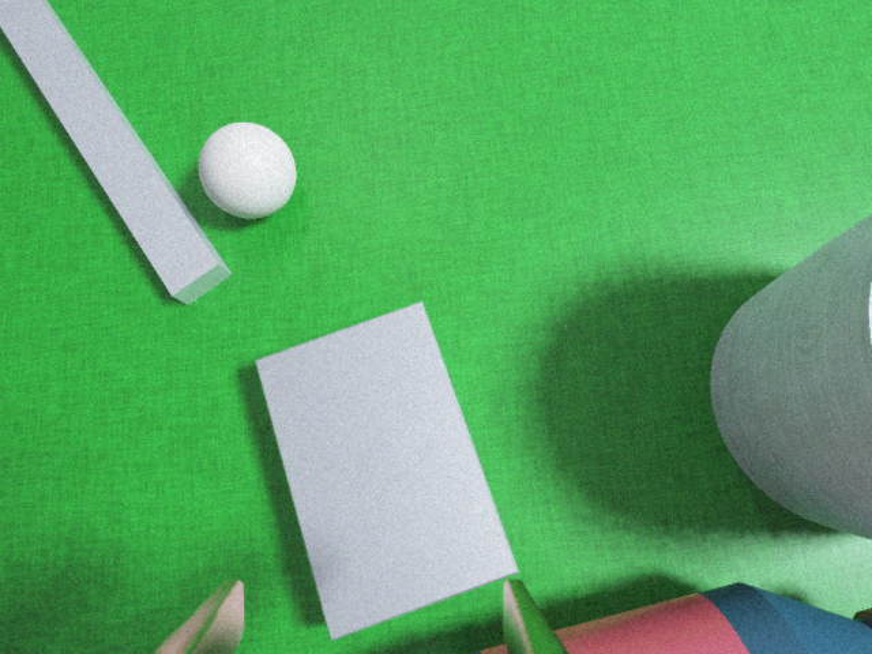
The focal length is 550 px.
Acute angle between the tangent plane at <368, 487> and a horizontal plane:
0°
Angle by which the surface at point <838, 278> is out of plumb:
1°
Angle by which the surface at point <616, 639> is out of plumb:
21°
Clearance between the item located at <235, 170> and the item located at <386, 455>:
6.6 cm
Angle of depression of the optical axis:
76°
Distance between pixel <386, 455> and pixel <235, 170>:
13.6 cm
